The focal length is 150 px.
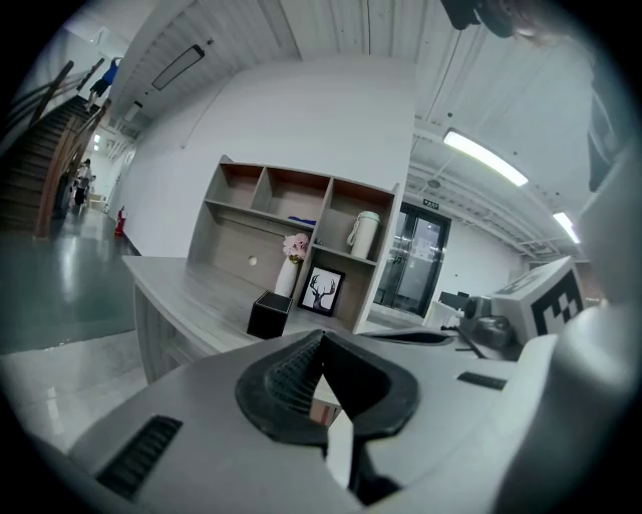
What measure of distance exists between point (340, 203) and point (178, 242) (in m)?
1.218

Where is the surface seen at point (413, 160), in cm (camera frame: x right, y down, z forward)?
(153.1, -156.5, 197.1)

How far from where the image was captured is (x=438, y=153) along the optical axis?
1.594 metres

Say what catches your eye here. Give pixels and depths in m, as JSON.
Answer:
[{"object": "black box", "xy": [268, 313], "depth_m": 0.337}]

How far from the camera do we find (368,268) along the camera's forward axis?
626mm

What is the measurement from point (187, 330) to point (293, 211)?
61.5cm

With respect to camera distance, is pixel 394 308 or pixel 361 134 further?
pixel 394 308

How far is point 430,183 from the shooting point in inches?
75.16

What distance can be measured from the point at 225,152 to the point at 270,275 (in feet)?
3.164

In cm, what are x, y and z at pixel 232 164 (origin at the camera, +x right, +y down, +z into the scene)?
(-43.2, -46.0, 62.2)

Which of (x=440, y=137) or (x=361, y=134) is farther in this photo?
(x=440, y=137)

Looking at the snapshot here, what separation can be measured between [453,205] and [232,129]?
3.964 metres

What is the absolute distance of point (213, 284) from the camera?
1.728 feet

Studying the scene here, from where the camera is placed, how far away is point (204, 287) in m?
0.473

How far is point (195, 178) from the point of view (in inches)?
35.84

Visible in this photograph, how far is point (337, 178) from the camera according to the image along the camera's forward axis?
0.541 meters

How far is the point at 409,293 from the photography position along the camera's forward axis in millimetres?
3012

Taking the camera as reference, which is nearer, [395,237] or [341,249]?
[341,249]
